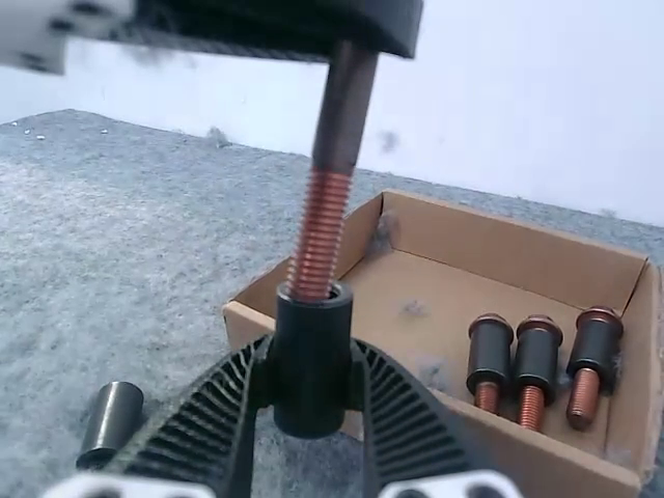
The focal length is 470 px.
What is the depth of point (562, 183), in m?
0.376
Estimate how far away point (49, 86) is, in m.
0.606
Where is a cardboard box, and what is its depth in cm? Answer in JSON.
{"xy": [518, 255], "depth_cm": 26.7}
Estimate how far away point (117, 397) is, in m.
0.189
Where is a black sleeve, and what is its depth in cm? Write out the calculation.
Location: (313, 333)
Opposite edges: (268, 360), (351, 362)
Span in pixels = √((351 - 268)² + (362 - 360)²) = 83 px
Real span ≈ 2.0 cm
Distance = focal length × real span / span in pixels = 470 × 2.0 / 83 = 11.3 cm
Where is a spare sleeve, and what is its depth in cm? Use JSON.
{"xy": [108, 421], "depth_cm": 17.9}
